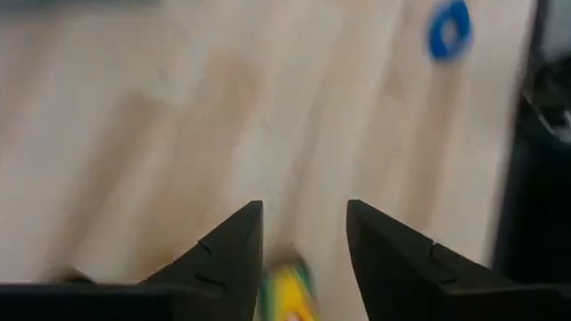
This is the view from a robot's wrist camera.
Of point (371,185) and point (82,12), the one in front from the camera's view is point (82,12).
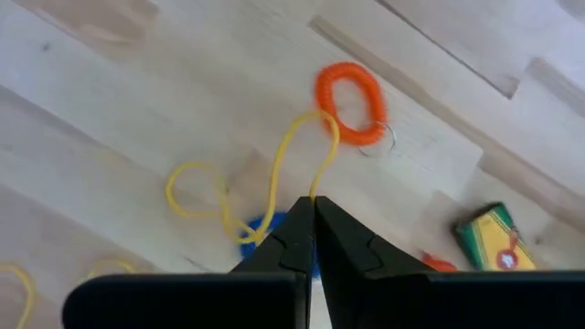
Of point (512,230) and point (90,15), the one in front from the camera's view is point (90,15).
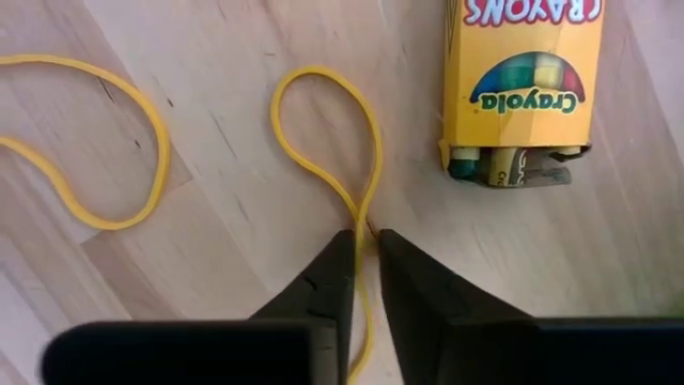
Of point (187,55) and point (247,333), the one in front from the camera's view is point (247,333).
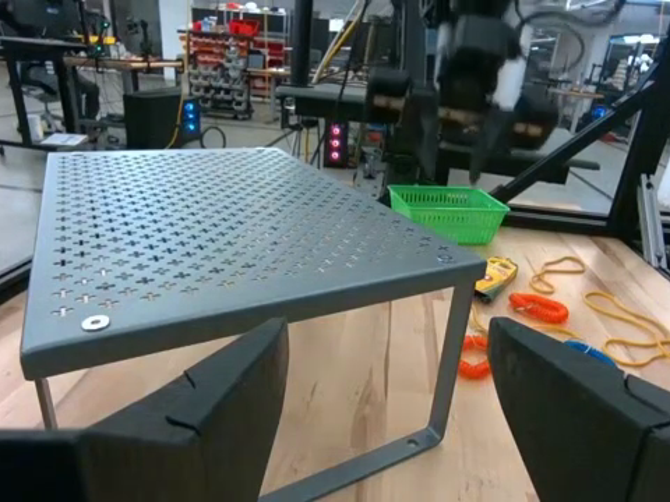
Of point (381,180) and point (59,385), the one in front from the camera's view is point (59,385).
